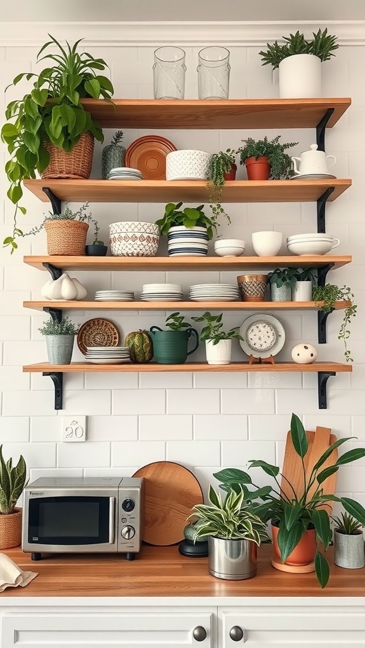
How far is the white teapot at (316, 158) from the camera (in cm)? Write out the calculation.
Opposite edges: (291, 159), (336, 159)
Physical span: about 16.4 cm
Span in the image = 336 - 291 = 45 px
Focal length: about 570 px
Distance from the camera = focal length * physical span / span in the image = 570 * 16.4 / 45 = 207.7 cm
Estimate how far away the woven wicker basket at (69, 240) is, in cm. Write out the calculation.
Opposite edges: (44, 227), (88, 227)
Physical span: about 16.0 cm
Span in the image = 88 - 44 = 44 px
Distance from the camera = focal length * physical span / span in the image = 570 * 16.0 / 44 = 207.3 cm
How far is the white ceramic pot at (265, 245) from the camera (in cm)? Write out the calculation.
Opposite edges: (251, 243), (282, 243)
Physical span: about 11.1 cm
Span in the image = 282 - 251 = 31 px
Distance from the camera = focal length * physical span / span in the image = 570 * 11.1 / 31 = 204.1 cm
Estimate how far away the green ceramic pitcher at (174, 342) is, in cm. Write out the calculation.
Opposite edges: (152, 344), (198, 344)
Physical span: about 16.7 cm
Span in the image = 198 - 152 = 46 px
Distance from the camera = focal length * physical span / span in the image = 570 * 16.7 / 46 = 206.9 cm
